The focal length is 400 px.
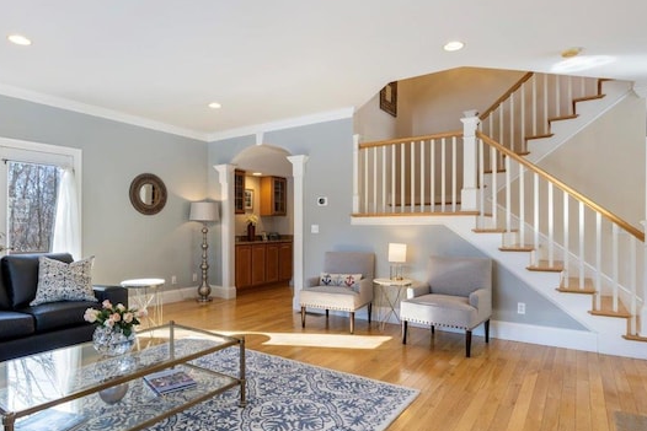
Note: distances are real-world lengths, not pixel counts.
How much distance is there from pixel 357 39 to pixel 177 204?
3.84 m

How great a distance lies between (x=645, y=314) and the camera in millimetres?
3540

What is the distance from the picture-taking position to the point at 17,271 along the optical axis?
3345mm

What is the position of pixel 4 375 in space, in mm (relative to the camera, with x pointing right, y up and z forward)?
(-1691, -847, 1987)

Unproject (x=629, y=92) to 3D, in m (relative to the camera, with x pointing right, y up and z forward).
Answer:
(3.46, 1.39, 4.79)

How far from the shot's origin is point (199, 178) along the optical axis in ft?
20.6

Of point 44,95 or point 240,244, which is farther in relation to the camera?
point 240,244

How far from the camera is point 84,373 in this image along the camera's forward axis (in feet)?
6.78

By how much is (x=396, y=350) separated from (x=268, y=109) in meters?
3.29

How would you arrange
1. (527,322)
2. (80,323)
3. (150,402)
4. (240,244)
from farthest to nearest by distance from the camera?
(240,244)
(527,322)
(80,323)
(150,402)

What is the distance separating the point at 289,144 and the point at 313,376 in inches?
137

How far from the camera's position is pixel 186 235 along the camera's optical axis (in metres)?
6.05

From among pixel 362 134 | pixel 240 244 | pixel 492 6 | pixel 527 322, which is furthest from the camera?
pixel 240 244

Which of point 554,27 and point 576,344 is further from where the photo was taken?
point 576,344

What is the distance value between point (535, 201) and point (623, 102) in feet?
6.43

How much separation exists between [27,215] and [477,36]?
482 centimetres

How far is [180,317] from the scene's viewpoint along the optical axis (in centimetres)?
484

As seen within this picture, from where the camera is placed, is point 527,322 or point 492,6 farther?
point 527,322

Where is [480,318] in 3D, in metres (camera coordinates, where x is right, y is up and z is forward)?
(1.43, -0.95, 3.70)

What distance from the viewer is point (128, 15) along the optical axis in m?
2.74

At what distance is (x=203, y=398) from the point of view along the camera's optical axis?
7.25 ft

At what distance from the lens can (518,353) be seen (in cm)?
366

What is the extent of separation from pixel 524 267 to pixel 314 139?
9.73 feet
